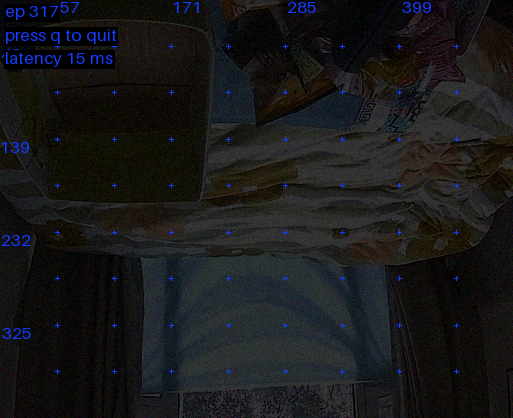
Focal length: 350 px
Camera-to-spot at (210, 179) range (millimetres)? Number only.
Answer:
935
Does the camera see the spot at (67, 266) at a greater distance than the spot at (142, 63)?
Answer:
Yep.
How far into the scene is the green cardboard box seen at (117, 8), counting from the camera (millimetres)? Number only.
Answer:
247
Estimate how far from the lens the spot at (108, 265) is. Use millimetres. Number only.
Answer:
1430
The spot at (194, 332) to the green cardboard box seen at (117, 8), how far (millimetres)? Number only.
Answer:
1487
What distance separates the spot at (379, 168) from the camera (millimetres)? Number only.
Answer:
1041
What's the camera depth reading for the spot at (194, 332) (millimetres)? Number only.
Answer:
1530
